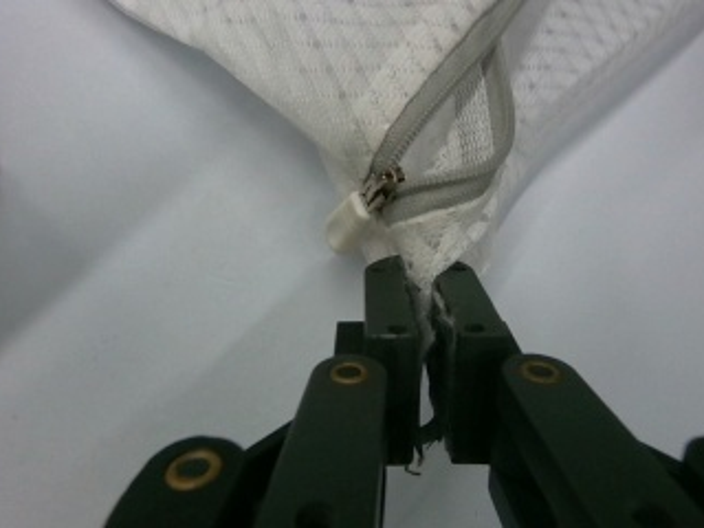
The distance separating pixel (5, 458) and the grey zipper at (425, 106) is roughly 13.0cm.
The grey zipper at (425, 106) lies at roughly 11.2cm from the camera.
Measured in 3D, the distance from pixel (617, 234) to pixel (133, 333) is 13.5cm.
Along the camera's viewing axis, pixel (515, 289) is 12.7cm out.
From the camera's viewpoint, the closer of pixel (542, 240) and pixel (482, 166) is pixel (482, 166).
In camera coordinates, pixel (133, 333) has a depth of 12.6cm.
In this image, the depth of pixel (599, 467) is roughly 4.9cm.
